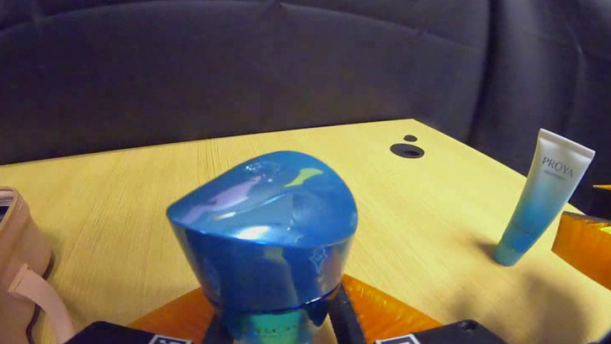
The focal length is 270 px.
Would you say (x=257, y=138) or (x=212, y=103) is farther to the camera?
(x=257, y=138)

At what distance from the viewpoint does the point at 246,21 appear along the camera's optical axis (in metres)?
0.297

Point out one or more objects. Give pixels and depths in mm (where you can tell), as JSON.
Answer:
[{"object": "white-and-blue tube", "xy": [544, 195]}, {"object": "big blue cap", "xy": [263, 229], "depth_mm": 65}, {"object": "wooden table", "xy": [127, 216], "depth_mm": 232}]

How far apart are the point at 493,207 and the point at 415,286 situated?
0.586 ft

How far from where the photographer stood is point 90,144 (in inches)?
12.54

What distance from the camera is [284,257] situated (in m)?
0.067

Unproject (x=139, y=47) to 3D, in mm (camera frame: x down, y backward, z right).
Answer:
(-178, -260, -210)

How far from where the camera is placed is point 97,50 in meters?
0.232

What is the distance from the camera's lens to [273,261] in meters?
0.066

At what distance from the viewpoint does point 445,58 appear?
47.7 cm

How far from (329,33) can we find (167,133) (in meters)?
0.302

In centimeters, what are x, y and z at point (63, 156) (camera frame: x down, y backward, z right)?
(-2.1, -30.5, -39.1)

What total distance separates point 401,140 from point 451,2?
36.8cm

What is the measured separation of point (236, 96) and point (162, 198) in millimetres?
199

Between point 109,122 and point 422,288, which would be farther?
point 109,122

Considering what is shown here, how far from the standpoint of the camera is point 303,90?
1.323 feet

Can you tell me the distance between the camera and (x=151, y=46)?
10.52 inches

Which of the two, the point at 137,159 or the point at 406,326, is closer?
the point at 406,326
